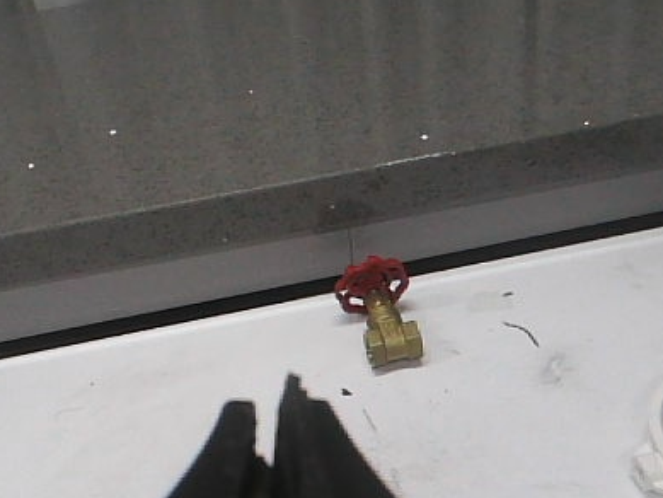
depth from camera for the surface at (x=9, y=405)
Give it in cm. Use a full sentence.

The surface at (x=9, y=405) appears at a camera distance of 54.1 centimeters.

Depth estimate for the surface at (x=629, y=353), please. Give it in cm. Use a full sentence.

The surface at (x=629, y=353) lies at roughly 52.5 centimeters from the camera.

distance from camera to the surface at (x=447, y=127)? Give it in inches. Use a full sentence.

Relative to the camera, the surface at (x=447, y=127) sits at a depth of 24.3 inches.

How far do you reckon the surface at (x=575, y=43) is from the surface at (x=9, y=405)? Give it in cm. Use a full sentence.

The direct distance between the surface at (x=575, y=43) and the surface at (x=9, y=405) works out to 53.8 centimeters.

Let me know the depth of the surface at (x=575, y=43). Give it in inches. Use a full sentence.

The camera is separated from the surface at (x=575, y=43) by 28.8 inches.

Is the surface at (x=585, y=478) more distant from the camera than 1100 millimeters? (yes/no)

no

